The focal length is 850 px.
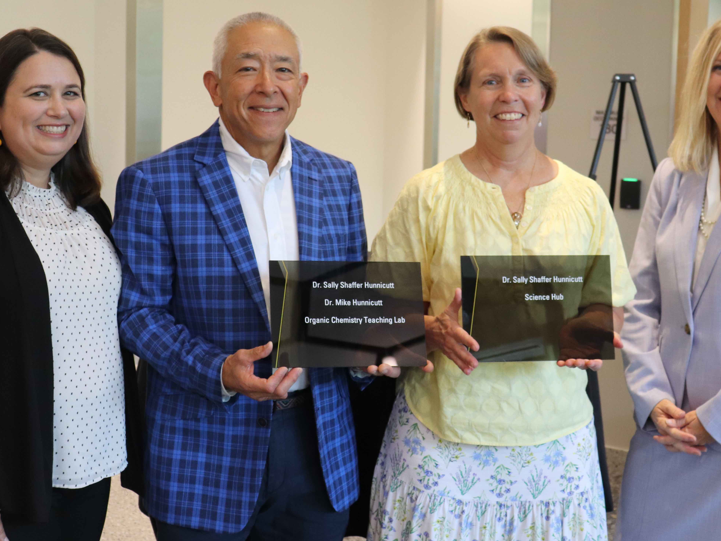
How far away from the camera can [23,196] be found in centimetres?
185

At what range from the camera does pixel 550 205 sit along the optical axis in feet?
6.53

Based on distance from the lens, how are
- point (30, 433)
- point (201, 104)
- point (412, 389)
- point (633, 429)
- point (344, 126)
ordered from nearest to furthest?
point (30, 433) < point (412, 389) < point (633, 429) < point (201, 104) < point (344, 126)

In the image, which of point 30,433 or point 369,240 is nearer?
point 30,433

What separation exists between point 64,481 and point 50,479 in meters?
0.07

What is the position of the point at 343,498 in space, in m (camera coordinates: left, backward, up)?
(0.04, -1.98, -0.52)

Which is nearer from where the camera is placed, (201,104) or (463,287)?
(463,287)

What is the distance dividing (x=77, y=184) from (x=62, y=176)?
36 mm

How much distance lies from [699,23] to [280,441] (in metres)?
3.13

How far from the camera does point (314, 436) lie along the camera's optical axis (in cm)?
196

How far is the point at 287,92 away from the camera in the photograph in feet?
6.26

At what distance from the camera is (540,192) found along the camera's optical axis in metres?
2.00

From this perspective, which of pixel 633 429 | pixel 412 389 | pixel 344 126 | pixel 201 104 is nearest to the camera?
pixel 412 389

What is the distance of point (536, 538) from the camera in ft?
6.36

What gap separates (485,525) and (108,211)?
45.5 inches

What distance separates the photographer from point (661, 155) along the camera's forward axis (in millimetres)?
4134

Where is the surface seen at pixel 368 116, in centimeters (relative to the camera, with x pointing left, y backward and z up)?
(-8, -826, 149)

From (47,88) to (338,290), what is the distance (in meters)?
0.77

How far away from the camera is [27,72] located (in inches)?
72.0

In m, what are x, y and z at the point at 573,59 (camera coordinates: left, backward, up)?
(-1.07, -4.25, 1.06)

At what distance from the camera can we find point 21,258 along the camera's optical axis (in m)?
1.73

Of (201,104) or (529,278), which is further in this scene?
(201,104)

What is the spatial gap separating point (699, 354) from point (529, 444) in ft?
1.77
